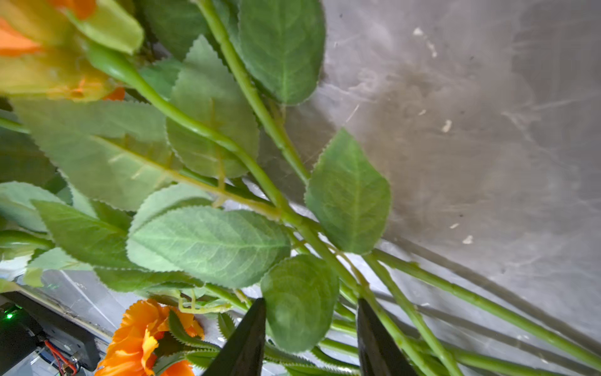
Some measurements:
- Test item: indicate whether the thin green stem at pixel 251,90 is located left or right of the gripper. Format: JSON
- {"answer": "left"}
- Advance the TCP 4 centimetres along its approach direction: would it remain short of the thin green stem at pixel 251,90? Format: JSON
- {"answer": false}
